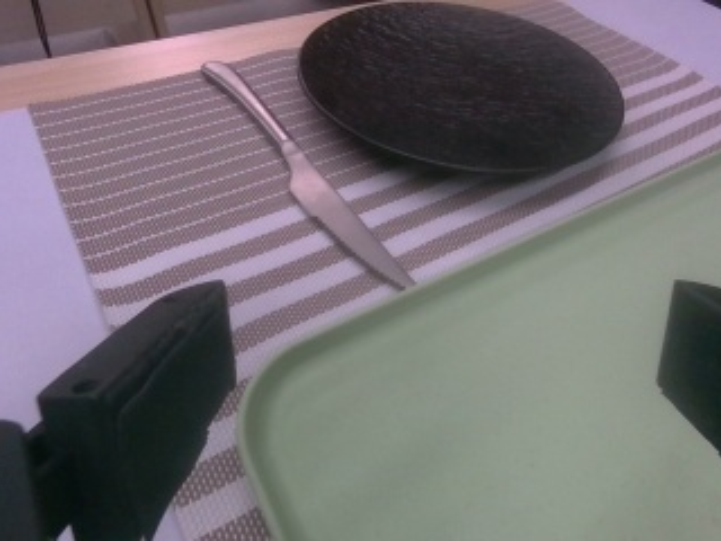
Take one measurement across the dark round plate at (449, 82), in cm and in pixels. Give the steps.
Actual span ~ 20.0 cm
Opposite edges: (301, 64), (622, 110)
Apparent span = sqrt((622 - 301)**2 + (110 - 64)**2) = 324 px
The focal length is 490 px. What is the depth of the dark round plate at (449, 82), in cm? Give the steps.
Distance from the camera = focal length * actual span / apparent span = 490 * 20.0 / 324 = 30.2 cm
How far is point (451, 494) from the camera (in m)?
0.169
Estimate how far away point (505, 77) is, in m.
0.338
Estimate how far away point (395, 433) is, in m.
0.179
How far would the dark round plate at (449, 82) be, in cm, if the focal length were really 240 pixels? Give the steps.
Distance from the camera = focal length * actual span / apparent span = 240 * 20.0 / 324 = 14.8 cm
